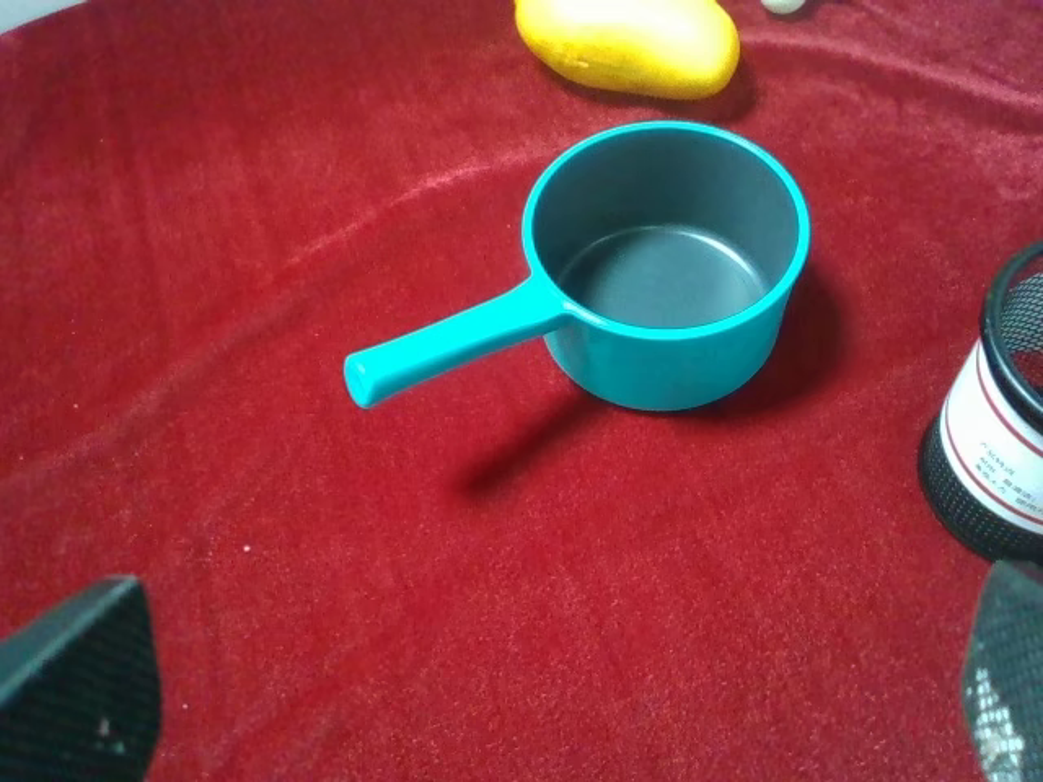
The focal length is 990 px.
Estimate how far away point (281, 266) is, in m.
0.474
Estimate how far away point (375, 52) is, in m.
0.551
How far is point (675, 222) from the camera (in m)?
0.462
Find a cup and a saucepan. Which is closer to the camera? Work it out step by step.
Cup: pixel (994, 442), depth ≈ 33.9 cm
Saucepan: pixel (668, 269), depth ≈ 45.4 cm
Comparison: 33.9 < 45.4
Answer: cup
